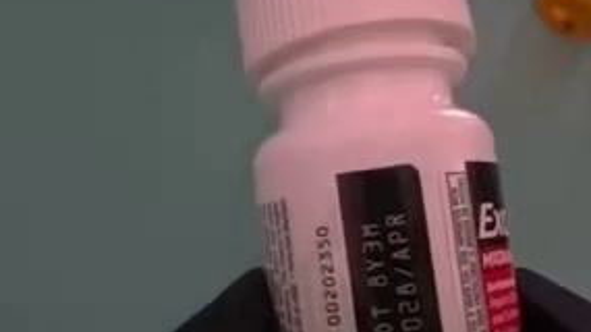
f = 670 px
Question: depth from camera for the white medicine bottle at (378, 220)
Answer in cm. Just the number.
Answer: 8.5

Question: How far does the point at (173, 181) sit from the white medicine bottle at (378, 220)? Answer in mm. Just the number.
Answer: 165

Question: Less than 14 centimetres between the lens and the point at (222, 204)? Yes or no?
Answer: no

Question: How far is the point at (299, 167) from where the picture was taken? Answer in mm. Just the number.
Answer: 90

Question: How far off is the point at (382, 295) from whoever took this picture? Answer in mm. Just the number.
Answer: 85

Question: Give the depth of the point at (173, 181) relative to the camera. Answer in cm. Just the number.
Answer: 24.2

